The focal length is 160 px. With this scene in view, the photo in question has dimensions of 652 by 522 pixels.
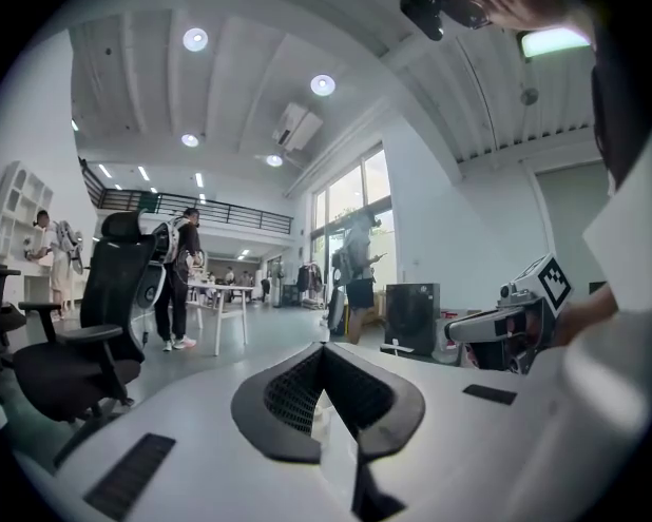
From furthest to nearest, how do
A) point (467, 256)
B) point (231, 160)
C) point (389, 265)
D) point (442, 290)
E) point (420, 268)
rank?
point (231, 160) → point (389, 265) → point (420, 268) → point (442, 290) → point (467, 256)

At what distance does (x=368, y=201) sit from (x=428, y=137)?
2.520m

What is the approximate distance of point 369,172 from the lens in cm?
382.9

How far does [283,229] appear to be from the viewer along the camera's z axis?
6316 mm

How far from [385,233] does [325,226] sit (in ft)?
7.332

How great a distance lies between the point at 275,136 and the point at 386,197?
3854mm

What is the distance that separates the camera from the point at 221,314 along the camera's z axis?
1.459m

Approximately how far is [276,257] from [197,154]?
5.337 meters

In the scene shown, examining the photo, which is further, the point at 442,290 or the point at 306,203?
the point at 306,203

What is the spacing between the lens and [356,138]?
3.680m

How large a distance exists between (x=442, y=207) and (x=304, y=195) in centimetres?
496.9

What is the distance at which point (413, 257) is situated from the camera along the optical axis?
8.273 feet

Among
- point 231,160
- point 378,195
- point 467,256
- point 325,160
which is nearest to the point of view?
point 467,256

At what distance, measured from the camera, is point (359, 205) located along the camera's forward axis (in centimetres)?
406.4

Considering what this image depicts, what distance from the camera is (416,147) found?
8.061ft

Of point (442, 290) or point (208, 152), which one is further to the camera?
point (208, 152)

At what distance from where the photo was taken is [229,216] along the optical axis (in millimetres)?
5319

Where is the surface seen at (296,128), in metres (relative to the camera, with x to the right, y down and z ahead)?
(-0.808, -3.823, 3.752)

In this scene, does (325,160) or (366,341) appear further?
(325,160)

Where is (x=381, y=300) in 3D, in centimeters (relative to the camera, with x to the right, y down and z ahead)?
(113.7, 80.0, 312.3)

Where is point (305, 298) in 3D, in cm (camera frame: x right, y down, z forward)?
(-69.0, 128.2, 523.3)

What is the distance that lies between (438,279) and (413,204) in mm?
1382

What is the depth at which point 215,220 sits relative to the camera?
4.873m
